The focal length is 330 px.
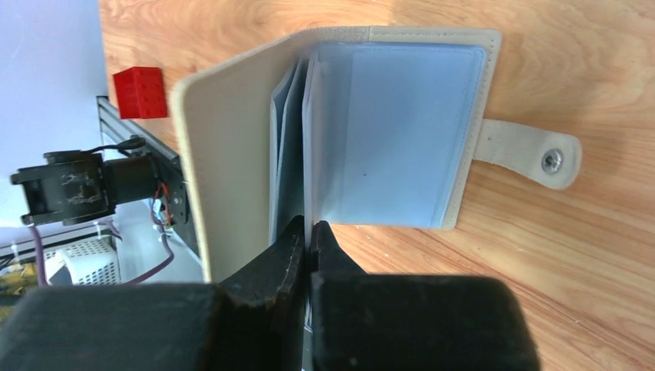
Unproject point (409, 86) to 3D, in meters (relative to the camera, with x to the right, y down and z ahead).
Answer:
(0.034, -0.038, 0.132)

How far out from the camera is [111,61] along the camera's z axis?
0.563 metres

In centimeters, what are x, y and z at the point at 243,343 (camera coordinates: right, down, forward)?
(-1.2, 2.3, 4.8)

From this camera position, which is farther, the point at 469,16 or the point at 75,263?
the point at 75,263

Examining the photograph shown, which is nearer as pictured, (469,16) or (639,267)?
(639,267)

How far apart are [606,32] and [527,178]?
65 mm

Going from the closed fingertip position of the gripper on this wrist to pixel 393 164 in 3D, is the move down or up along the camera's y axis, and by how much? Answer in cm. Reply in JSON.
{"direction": "up", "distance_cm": 2.7}

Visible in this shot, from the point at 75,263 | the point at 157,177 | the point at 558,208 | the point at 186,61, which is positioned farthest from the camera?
the point at 75,263

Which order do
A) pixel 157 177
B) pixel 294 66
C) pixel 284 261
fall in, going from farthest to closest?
pixel 157 177 → pixel 294 66 → pixel 284 261

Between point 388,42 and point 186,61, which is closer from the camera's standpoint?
point 388,42

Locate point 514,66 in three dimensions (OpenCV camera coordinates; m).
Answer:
(0.088, -0.054, 0.152)

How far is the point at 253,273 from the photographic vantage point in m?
0.085

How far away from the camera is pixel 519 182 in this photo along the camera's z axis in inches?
6.29

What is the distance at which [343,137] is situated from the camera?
143 mm

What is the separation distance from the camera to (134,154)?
52.6 cm

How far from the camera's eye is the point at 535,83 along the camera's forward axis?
14.7cm

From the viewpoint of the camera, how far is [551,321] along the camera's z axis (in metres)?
0.162

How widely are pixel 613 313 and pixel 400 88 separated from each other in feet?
0.446

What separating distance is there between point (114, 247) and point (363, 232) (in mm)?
793

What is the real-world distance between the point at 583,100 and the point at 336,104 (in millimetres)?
103

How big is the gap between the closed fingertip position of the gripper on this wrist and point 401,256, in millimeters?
95

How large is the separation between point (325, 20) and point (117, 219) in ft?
2.389

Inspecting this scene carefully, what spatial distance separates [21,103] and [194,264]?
0.447 m

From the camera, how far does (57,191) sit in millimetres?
375

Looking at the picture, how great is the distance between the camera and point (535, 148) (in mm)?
151

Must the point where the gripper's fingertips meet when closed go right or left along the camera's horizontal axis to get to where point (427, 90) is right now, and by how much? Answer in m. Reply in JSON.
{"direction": "right", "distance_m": 0.047}

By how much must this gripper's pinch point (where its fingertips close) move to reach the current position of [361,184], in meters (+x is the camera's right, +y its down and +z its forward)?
(0.023, -0.018, 0.005)
